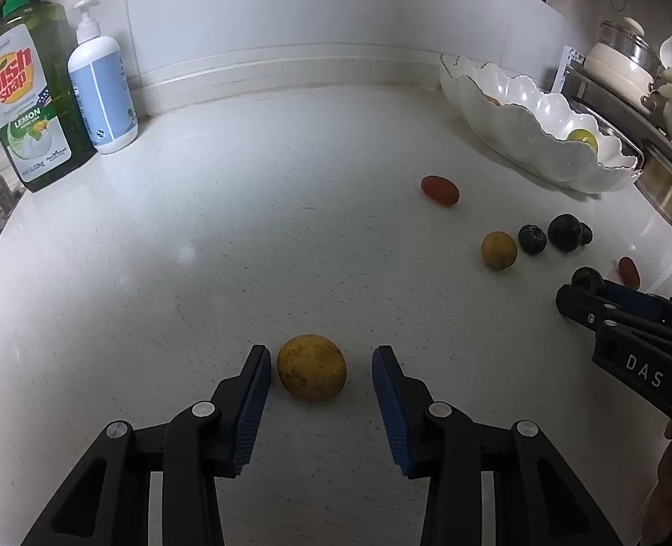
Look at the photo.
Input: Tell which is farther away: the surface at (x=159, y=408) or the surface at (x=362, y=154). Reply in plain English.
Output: Of the surface at (x=159, y=408) and the surface at (x=362, y=154), the one with the larger depth is the surface at (x=362, y=154).
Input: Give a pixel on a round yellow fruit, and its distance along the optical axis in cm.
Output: (x=311, y=368), 10.2 cm
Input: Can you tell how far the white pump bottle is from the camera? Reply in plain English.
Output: From the lens, the white pump bottle is about 18.6 cm away.
